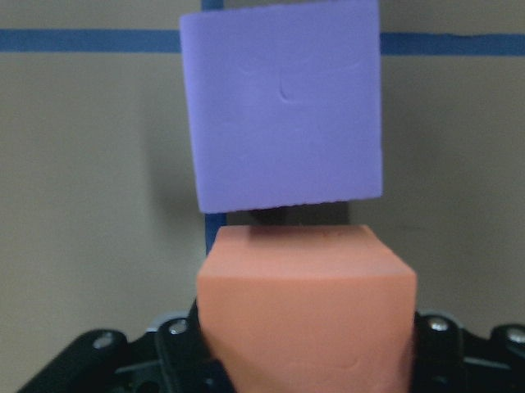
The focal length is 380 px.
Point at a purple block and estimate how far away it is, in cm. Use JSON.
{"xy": [283, 115], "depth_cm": 11.4}
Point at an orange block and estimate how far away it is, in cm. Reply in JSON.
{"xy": [308, 311], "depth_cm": 11.4}
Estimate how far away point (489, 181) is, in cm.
18.5
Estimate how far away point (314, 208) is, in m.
0.185
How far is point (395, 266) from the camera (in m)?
0.119
